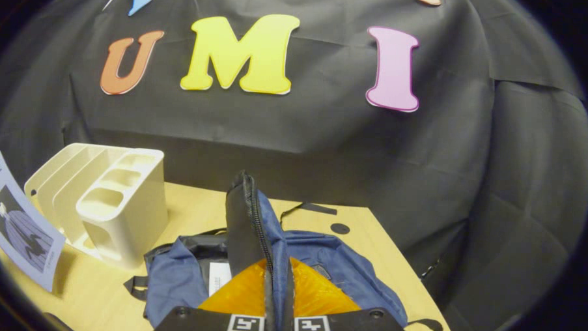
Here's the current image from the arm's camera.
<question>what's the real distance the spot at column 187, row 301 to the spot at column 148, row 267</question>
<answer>I'd say 4.4 inches.</answer>
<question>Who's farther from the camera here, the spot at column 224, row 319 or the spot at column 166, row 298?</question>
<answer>The spot at column 166, row 298 is further away.</answer>
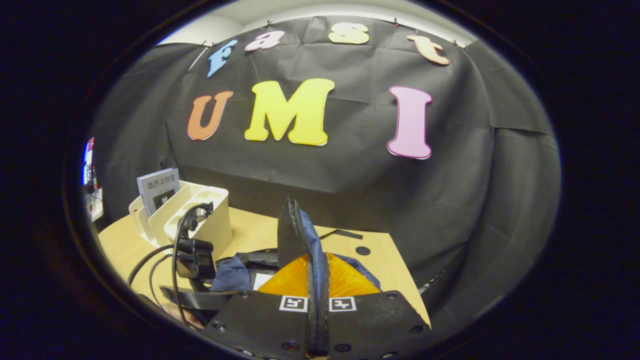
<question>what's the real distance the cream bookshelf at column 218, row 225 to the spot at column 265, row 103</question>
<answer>I'd say 21.3 inches.</answer>
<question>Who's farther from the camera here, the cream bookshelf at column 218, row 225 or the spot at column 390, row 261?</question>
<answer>The spot at column 390, row 261 is further away.</answer>
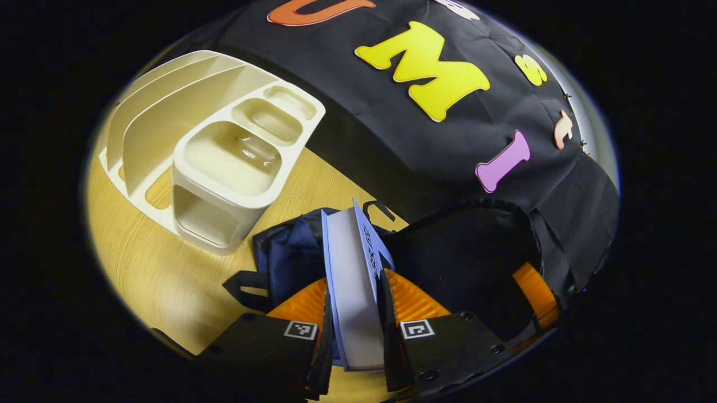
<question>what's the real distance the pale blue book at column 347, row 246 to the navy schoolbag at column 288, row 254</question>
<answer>I'd say 5.1 inches.</answer>
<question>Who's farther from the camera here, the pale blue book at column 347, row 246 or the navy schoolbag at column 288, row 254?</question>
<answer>The navy schoolbag is further away.</answer>
